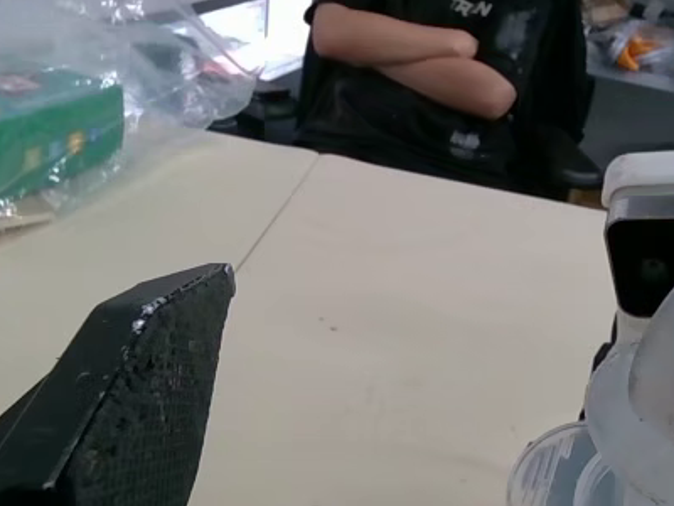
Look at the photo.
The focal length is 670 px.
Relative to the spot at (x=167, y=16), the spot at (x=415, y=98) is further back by 0.364 m.
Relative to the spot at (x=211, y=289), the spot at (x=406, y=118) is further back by 0.928 m.
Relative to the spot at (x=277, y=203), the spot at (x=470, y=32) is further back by 0.406 m.
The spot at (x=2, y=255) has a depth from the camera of 0.482 m.
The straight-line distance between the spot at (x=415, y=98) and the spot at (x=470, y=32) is 0.132 m.
